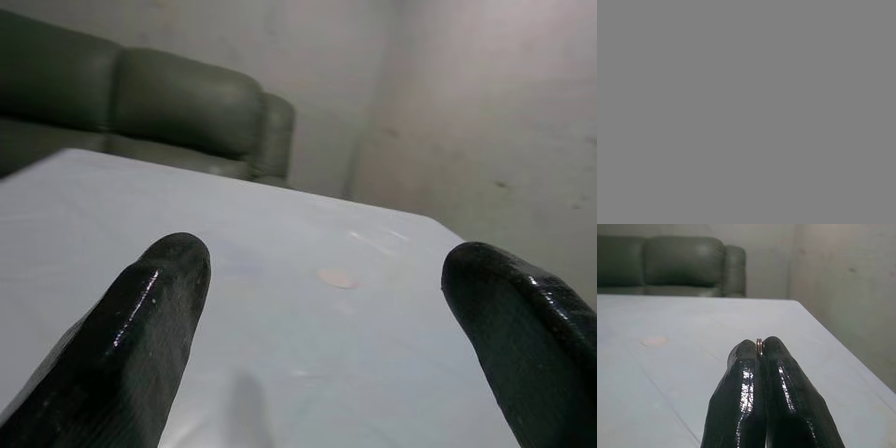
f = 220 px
The spot at pixel (853, 362) lies at roughly 394 mm from the camera.
The spot at pixel (801, 335) lies at roughly 503 mm from the camera.
The spot at pixel (852, 407) lies at roughly 276 mm from the camera.
The spot at pixel (851, 333) lies at roughly 826 mm from the camera.
